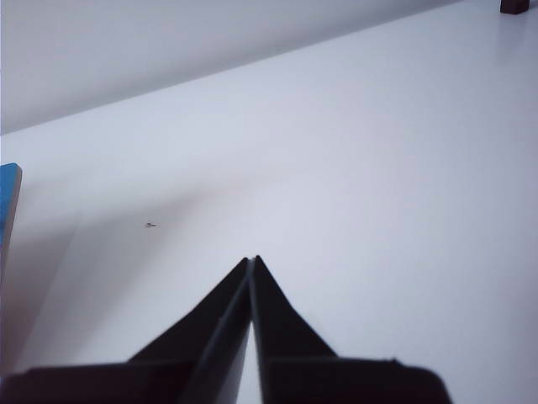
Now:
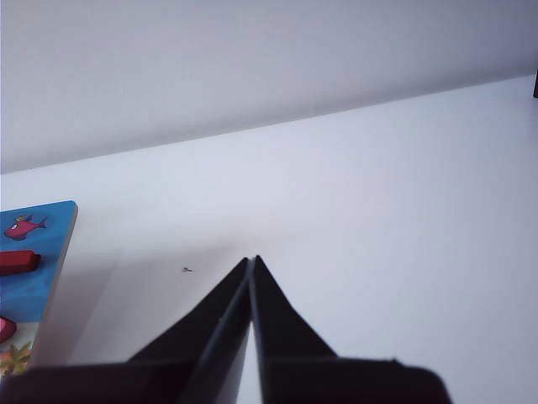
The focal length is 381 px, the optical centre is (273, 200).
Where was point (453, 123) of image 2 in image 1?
[422, 47]
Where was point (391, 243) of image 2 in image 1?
[363, 175]
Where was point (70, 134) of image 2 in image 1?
[12, 98]
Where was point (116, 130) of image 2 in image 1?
[62, 89]
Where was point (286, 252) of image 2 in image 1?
[254, 196]
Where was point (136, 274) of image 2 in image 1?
[96, 237]
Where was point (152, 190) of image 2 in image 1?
[108, 149]
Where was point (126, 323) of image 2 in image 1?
[89, 288]
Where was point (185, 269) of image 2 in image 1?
[148, 225]
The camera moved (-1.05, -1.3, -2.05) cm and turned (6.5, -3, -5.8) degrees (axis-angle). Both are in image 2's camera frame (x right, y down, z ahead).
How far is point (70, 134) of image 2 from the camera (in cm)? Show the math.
In image 1: (12, 98)
Lens distortion: small
Without the rotation = (12, 98) rotated by (-6.5, 3, 5.8) degrees = (55, 122)
Shift in x = 55 - 70 = -15 px
Pixels from centre = 55 - 273 = -218 px
Depth = (focal length * move right - pixels from centre * move ahead) / shift = (381 * (-1.05) - (-218) * (-2.05)) / (-15) = (-400.05 - 446.9) / (-15) = -846.95 / (-15) = 56.5 cm
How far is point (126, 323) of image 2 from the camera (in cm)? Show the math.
In image 1: (89, 288)
Lens distortion: small
Without the rotation = (89, 288) rotated by (-6.5, 3, 5.8) degrees = (98, 314)
Shift in x = 98 - 126 = -28 px
Pixels from centre = 98 - 273 = -175 px
Depth = (focal length * move right - pixels from centre * move ahead) / shift = (381 * (-1.05) - (-175) * (-2.05)) / (-28) = (-400.05 - 358.75) / (-28) = -758.8 / (-28) = 27.1 cm
